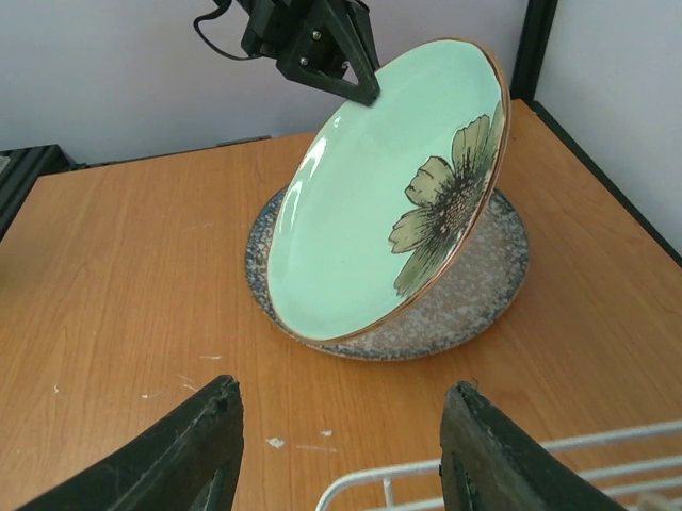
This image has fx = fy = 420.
Prompt: To head to the speckled plate at (482, 282), should the pale teal plate at (389, 191) move down or up in the image?
Response: Down

Prompt: Horizontal centring check: should the speckled plate at (482, 282) move left or right, with the camera held still?
Response: Left

Prompt: Is the hand placed to the right of the pale teal plate at (389, 191)? Yes or no?
Response: No

